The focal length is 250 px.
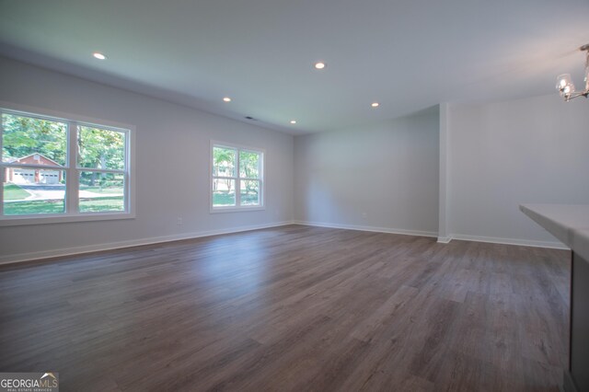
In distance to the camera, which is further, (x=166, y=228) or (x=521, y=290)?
(x=166, y=228)

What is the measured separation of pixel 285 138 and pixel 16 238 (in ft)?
19.4

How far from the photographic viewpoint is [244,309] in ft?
6.79

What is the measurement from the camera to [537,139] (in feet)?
14.9

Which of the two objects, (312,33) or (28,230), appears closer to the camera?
(312,33)

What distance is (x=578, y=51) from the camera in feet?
9.90

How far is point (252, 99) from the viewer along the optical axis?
4734 mm

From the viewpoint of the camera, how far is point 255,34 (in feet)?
9.07

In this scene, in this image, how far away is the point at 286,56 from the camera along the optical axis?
3.21 m

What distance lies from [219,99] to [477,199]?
17.6ft

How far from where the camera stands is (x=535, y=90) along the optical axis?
424 centimetres

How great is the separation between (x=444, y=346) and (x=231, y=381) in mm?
1294

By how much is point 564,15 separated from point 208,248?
516cm

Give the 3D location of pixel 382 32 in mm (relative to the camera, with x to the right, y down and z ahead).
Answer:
(937, -1741, 2699)

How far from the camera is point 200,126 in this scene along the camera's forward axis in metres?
5.47

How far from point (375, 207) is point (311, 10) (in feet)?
15.7

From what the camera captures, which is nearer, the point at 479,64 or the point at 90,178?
the point at 479,64

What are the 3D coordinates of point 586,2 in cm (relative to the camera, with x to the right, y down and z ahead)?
(258, -171, 224)

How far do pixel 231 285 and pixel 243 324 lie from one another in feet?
2.65

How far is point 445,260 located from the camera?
356 centimetres

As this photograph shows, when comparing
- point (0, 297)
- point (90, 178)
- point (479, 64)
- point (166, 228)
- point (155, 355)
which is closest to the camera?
point (155, 355)

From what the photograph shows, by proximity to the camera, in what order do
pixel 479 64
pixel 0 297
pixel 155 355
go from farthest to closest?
1. pixel 479 64
2. pixel 0 297
3. pixel 155 355

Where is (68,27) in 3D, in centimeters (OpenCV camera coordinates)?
(-237, -177, 266)
